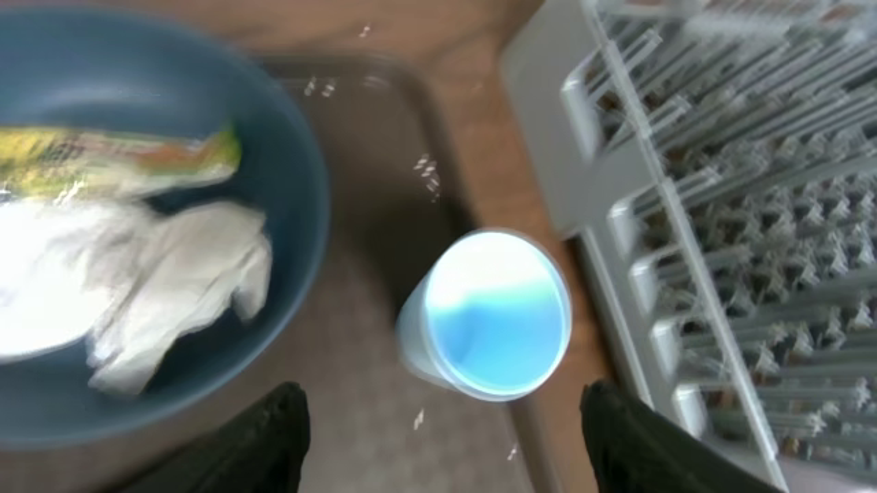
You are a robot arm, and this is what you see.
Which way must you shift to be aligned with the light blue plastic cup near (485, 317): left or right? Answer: Right.
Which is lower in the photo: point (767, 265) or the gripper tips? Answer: The gripper tips.
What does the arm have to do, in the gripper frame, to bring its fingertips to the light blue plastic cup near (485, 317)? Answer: Right 0.025m; down 0.072m; forward 0.135m.
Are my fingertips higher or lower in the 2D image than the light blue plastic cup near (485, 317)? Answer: Lower.
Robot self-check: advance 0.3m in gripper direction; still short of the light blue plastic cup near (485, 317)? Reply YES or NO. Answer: NO.
